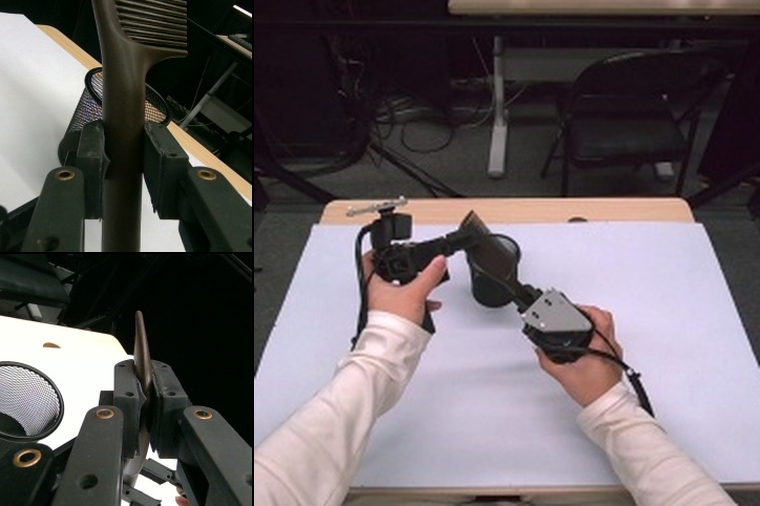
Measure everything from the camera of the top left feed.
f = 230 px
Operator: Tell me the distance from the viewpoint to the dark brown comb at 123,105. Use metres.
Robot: 0.094m
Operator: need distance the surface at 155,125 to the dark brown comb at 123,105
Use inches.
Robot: 0.7in
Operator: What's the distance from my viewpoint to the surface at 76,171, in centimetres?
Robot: 7.0cm
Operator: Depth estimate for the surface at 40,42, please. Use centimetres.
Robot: 43.1cm
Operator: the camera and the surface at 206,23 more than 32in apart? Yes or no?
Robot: yes
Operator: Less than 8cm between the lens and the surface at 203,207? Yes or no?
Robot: yes
